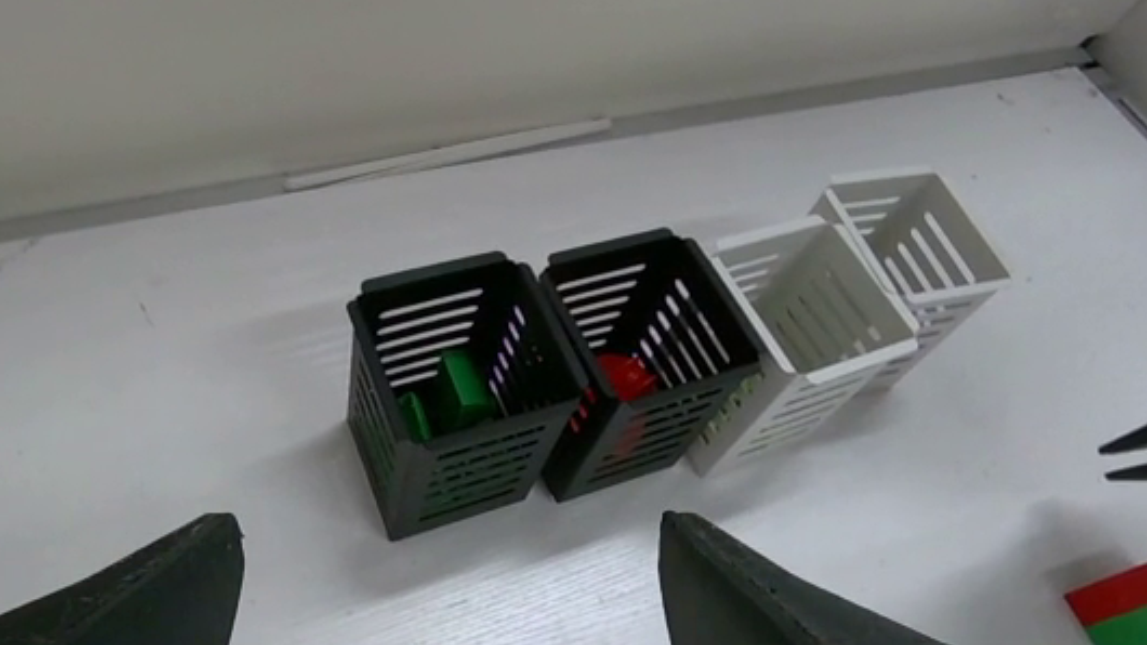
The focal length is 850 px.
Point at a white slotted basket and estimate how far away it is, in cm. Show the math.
Pixel: (920, 243)
Opposite edges: (889, 174), (943, 338)
Size in the image = √((943 - 889)² + (338 - 174)²) = 173 px
Physical size ≈ 9.5 cm
Depth = focal length × physical size / size in the image = 850 × 9.5 / 173 = 46.7 cm
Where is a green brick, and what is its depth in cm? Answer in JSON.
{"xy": [1128, 637], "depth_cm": 44.0}
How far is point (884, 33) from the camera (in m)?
0.66
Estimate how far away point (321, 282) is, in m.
0.49
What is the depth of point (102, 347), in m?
0.44
